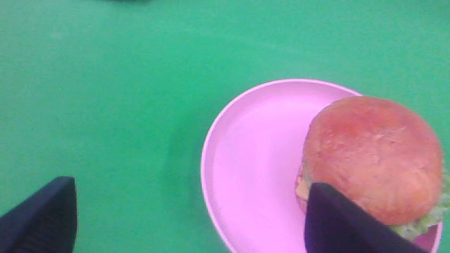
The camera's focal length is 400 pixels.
Does the TCP fall short of the round pink plate at [259, 167] after 37 cm along its heading? Format: JSON
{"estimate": false}
How far away does the burger at [374, 158] sit from the point where this was shot? Measure in centimeters. Format: JSON
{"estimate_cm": 28.4}
The burger at [374, 158]: left or right of the hand? Format: JSON
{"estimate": "right"}
